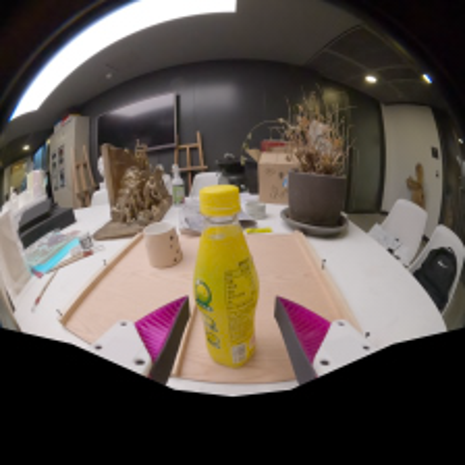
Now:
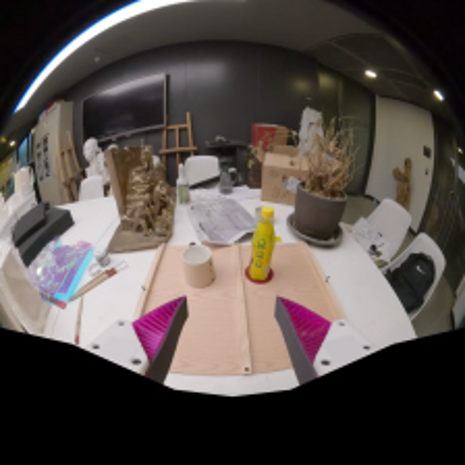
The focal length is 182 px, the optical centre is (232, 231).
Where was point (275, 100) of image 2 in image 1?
[282, 117]
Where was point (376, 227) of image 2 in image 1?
[392, 232]
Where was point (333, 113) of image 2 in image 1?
[341, 127]
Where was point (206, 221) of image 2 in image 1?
[193, 216]
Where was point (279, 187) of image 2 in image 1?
[276, 186]
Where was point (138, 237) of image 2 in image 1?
[121, 226]
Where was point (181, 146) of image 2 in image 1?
[193, 165]
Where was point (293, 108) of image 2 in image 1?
hidden
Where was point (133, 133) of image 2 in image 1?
[146, 152]
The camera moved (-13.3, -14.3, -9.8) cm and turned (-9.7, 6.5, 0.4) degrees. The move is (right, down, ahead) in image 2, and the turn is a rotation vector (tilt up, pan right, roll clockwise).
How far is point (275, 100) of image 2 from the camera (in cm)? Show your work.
In image 1: (282, 117)
Lens distortion: too large to triangulate
Estimated depth ≈ 207.9 cm
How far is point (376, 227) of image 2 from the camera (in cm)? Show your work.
In image 1: (392, 232)
Lens distortion: too large to triangulate
Estimated depth ≈ 122.2 cm
